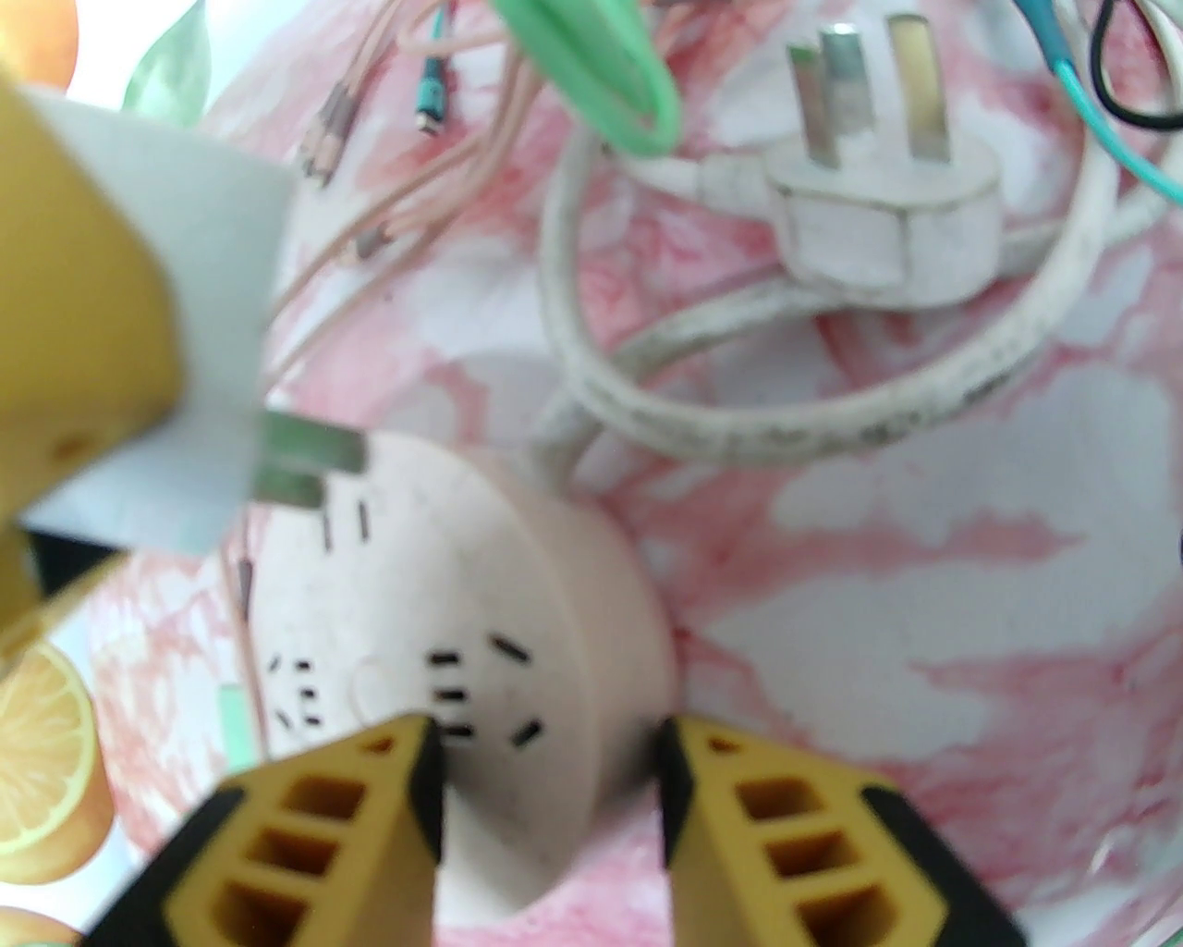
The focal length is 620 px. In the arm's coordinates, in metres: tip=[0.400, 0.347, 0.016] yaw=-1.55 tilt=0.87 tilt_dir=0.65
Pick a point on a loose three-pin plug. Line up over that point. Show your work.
Loose three-pin plug: at (878, 203)
Going straight down, the gripper lands at: (568, 756)
Error right in the image ≈ 0.055 m
Error up in the image ≈ 0.070 m
Image right, in the arm's axes = (cos(yaw), sin(yaw)) = (cos(-1.55), sin(-1.55)) = (0.021, -1.000)
Image up, in the arm's axes = (-sin(yaw), cos(yaw)) = (1.000, 0.021)
Move = error right · image right + error up · image up = 0.055 · (0.021, -1.000) + 0.070 · (1.000, 0.021) = (0.071, -0.054) m
Goal = tip + move = (0.400, 0.347) + (0.071, -0.054) = (0.471, 0.293) m
Length of the move = √(0.071² + (-0.054)²) = 0.089 m
Already lined up (within 0.02 m)? 0.089 ≥ 0.02, so no
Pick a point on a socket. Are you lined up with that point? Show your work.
Socket: at (481, 592)
Going straight down, the gripper lands at: (568, 756)
Error right in the image ≈ -0.009 m
Error up in the image ≈ 0.027 m
Image right, in the arm's axes = (cos(yaw), sin(yaw)) = (cos(-1.55), sin(-1.55)) = (0.021, -1.000)
Image up, in the arm's axes = (-sin(yaw), cos(yaw)) = (1.000, 0.021)
Move = error right · image right + error up · image up = -0.009 · (0.021, -1.000) + 0.027 · (1.000, 0.021) = (0.027, 0.010) m
Goal = tip + move = (0.400, 0.347) + (0.027, 0.010) = (0.427, 0.357) m
Length of the move = √(0.027² + 0.010²) = 0.029 m
Lined up (within 0.02 m)? 0.029 ≥ 0.02, so no
